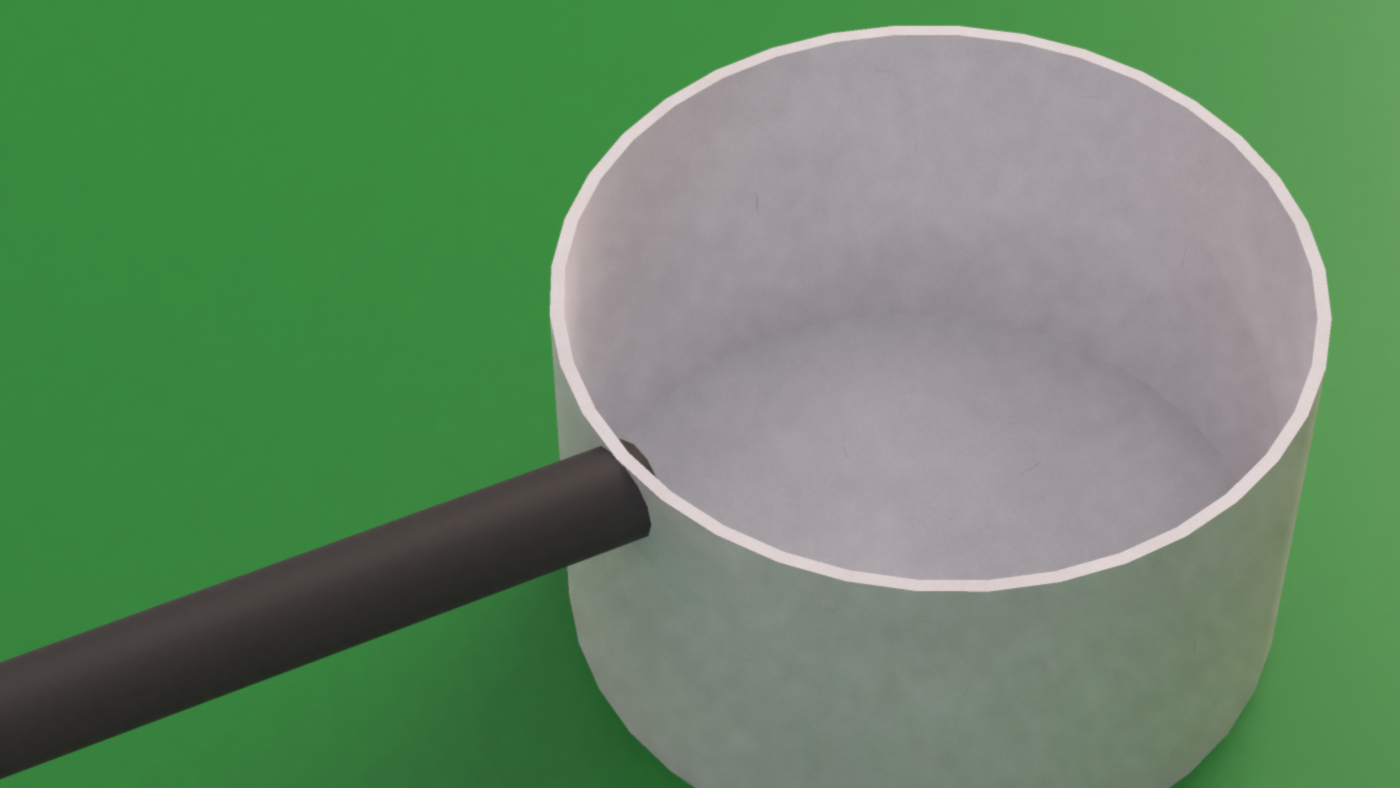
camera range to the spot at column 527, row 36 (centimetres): 118
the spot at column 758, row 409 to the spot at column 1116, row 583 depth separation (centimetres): 15
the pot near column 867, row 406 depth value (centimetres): 109
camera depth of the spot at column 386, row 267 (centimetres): 112
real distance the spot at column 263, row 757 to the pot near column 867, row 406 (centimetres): 17
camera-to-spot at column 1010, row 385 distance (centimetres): 109
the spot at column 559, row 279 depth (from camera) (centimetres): 99
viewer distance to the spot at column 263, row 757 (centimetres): 102
